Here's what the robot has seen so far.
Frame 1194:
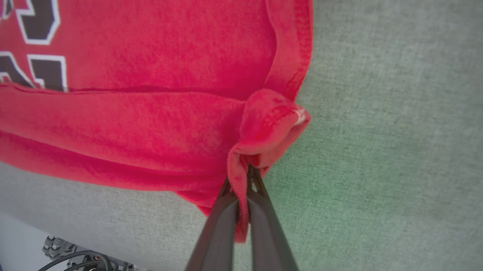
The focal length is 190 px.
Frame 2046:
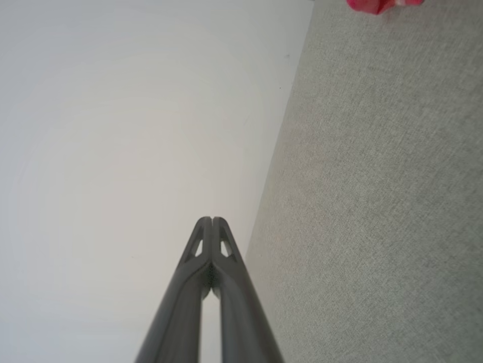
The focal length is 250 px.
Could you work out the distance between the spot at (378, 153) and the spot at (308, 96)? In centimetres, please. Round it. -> 14
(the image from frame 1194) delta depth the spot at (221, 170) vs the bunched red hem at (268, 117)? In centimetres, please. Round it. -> 3
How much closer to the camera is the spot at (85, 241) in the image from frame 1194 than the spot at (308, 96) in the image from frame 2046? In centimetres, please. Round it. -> 14
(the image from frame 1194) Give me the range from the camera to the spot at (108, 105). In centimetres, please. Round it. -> 10
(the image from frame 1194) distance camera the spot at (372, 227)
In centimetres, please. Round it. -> 10
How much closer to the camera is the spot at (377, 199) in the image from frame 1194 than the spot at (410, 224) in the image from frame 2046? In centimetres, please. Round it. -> 6
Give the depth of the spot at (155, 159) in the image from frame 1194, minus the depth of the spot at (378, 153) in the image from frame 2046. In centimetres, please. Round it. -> -8
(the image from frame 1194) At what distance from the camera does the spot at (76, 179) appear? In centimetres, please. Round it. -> 12
